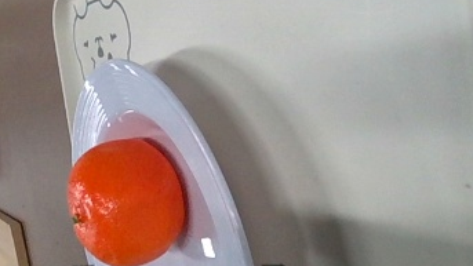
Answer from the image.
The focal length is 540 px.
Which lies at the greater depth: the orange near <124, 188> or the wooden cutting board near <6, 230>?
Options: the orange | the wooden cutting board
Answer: the wooden cutting board
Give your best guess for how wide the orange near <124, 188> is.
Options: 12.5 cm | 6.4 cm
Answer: 6.4 cm
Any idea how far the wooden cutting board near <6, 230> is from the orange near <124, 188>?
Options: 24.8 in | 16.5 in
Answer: 24.8 in
